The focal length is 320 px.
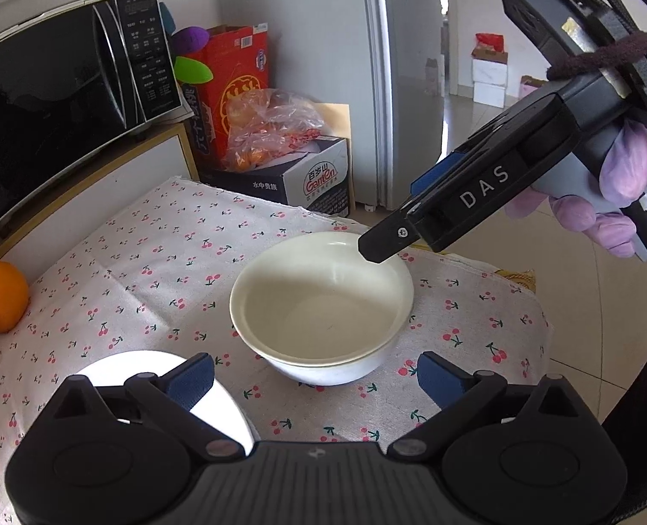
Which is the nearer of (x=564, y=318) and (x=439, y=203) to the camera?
(x=439, y=203)

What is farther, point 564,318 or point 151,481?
point 564,318

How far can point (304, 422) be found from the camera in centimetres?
18.6

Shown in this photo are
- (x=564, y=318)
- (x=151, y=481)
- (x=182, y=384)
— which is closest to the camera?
(x=151, y=481)

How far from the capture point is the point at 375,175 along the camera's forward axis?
2.773ft

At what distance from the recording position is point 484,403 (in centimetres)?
7.2

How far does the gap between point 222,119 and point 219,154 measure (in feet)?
0.300

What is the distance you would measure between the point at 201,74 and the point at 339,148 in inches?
15.50

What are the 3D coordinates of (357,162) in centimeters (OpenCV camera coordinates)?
(9.3, -27.8, 84.9)

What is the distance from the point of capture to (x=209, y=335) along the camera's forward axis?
0.814 ft

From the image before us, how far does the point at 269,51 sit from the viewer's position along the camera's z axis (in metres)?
0.743

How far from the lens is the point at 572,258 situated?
0.762m

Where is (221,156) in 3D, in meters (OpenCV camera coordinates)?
(-0.251, -0.265, 0.731)

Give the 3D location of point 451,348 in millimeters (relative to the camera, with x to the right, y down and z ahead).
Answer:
(95, 62, 215)

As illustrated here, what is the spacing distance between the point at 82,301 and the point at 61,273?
111mm

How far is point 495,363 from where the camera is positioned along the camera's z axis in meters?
0.198

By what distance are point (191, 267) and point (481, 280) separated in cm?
29.0

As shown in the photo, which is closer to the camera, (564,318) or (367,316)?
(367,316)

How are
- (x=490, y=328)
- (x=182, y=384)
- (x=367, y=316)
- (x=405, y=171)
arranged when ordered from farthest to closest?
(x=405, y=171), (x=490, y=328), (x=367, y=316), (x=182, y=384)

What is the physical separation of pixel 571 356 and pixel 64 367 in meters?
0.869

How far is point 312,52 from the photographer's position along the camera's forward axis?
2.269 feet

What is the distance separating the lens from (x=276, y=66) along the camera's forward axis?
765mm

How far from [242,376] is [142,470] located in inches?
7.08
